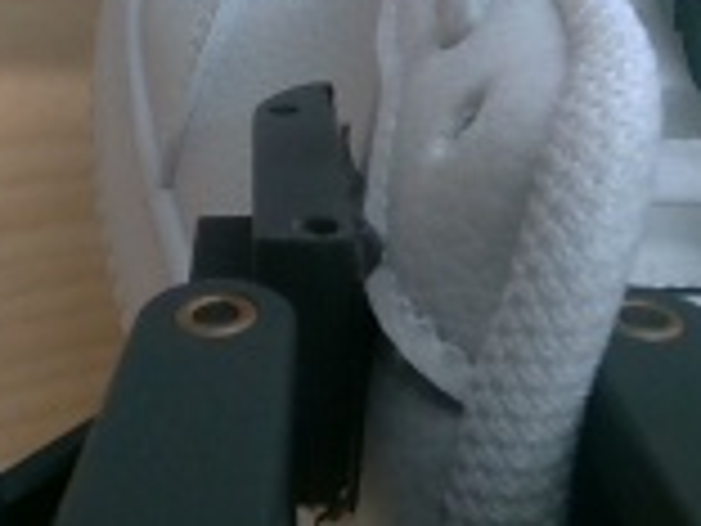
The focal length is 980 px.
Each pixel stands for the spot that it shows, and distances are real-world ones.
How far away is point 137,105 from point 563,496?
99 mm

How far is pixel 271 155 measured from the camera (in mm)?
98

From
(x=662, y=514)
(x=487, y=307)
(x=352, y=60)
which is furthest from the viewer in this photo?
(x=352, y=60)

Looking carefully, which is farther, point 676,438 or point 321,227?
point 321,227

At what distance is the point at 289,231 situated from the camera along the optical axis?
8.6 cm

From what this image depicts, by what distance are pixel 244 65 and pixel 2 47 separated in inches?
4.75

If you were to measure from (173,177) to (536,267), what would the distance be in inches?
3.07

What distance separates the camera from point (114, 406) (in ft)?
0.218

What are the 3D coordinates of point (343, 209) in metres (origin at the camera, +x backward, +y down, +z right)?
(-0.090, -0.005, -0.001)

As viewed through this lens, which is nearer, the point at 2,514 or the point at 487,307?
the point at 2,514

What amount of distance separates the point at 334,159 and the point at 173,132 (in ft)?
0.171

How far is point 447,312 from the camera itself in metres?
0.088

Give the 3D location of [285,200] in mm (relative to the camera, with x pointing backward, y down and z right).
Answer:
(-91, -6, -6)

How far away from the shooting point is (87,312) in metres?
0.209

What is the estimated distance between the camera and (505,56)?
0.094 m

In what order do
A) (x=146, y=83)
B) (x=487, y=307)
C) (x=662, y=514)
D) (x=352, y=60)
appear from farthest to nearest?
(x=146, y=83), (x=352, y=60), (x=487, y=307), (x=662, y=514)

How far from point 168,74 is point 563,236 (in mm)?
85

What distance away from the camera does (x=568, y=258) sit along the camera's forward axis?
77 millimetres

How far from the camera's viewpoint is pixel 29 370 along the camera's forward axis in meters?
0.195

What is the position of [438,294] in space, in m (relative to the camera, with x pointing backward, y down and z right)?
(-0.089, 0.003, 0.008)

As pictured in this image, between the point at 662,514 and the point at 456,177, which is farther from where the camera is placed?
the point at 456,177

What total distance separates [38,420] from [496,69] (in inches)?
5.22

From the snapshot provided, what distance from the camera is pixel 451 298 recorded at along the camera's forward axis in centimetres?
8.8
